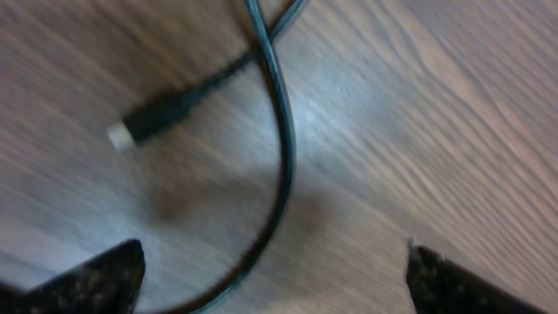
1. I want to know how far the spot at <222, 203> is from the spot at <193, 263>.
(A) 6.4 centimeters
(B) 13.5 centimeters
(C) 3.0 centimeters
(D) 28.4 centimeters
C
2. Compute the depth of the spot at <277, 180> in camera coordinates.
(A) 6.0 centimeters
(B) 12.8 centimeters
B
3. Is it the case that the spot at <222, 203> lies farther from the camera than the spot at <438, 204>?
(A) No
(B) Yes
A
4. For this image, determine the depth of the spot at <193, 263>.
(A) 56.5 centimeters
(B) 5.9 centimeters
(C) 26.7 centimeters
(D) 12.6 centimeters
D
